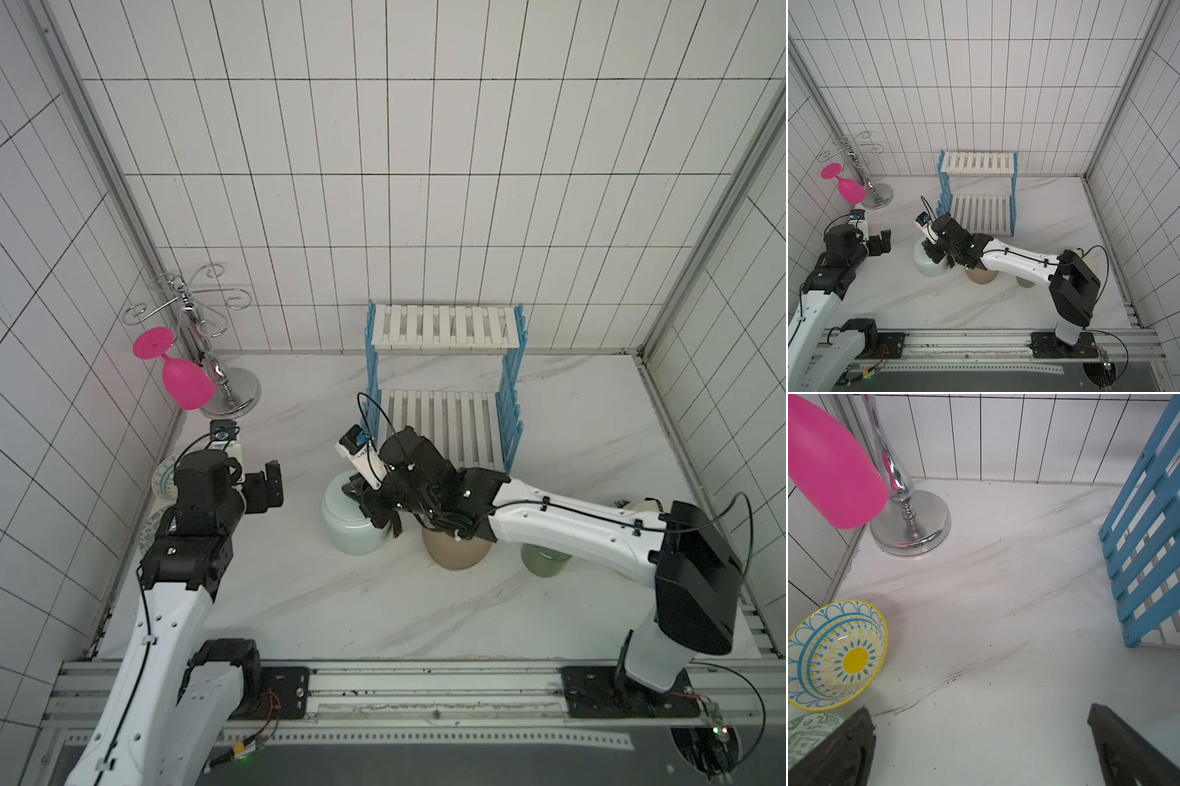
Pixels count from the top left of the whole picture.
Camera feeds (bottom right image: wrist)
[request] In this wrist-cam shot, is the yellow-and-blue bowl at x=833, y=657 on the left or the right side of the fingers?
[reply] Confirmed: left.
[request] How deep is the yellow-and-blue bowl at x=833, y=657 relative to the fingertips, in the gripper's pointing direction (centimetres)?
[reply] 16.5cm ahead.
